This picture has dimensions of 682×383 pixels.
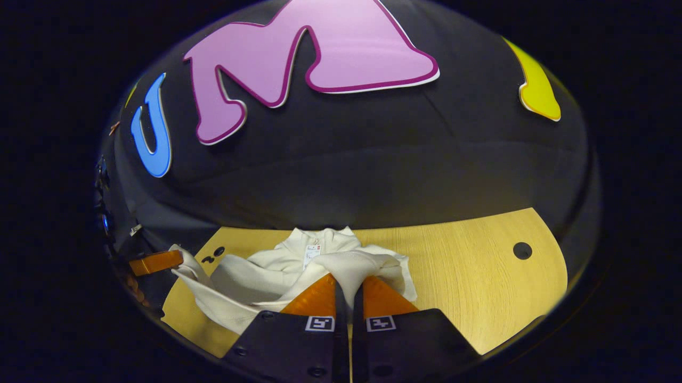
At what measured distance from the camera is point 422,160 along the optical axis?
0.23 meters

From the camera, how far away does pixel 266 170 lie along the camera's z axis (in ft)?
0.88

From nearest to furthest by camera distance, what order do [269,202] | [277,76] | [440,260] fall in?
[277,76]
[440,260]
[269,202]

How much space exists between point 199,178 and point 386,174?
0.40m

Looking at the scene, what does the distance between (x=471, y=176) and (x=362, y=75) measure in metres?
0.25

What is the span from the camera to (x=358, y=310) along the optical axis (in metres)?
0.08

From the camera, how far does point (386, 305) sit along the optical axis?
0.08 metres

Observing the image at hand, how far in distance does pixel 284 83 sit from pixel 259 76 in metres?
0.04

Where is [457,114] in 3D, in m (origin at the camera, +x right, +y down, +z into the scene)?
(0.156, -0.125, 0.167)

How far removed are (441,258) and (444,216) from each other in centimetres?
10.7

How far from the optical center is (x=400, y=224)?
367mm

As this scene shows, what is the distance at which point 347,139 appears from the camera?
0.22 m

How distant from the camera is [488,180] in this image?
0.23 m

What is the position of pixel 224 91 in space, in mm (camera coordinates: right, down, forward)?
(-157, -158, 142)

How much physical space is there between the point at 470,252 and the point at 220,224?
780mm

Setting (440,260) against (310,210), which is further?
(310,210)

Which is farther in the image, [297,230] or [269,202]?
[297,230]

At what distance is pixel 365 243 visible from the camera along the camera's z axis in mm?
372

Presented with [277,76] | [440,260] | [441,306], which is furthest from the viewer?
[440,260]

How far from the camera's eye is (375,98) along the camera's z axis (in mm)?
170

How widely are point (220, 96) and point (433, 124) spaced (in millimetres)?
292

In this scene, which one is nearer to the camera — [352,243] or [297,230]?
[352,243]

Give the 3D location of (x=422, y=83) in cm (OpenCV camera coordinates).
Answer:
(9.1, -14.6, 13.9)
